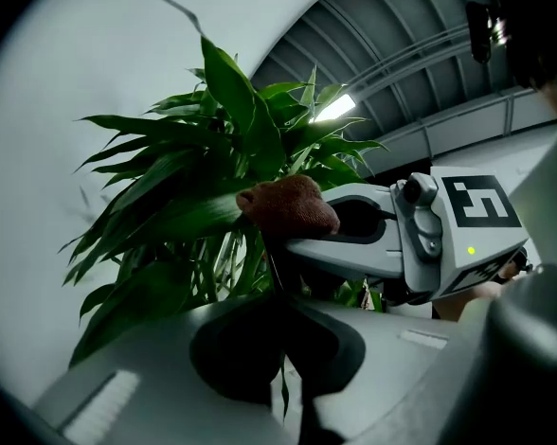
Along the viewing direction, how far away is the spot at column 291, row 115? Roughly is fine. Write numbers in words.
twenty-nine centimetres
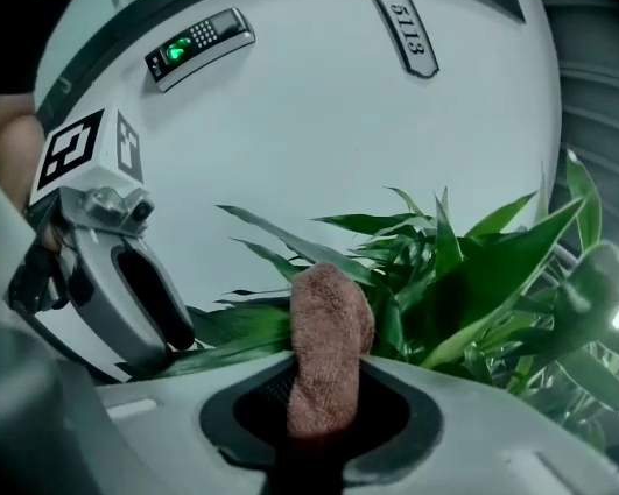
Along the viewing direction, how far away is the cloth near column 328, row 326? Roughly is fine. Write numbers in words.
eight centimetres
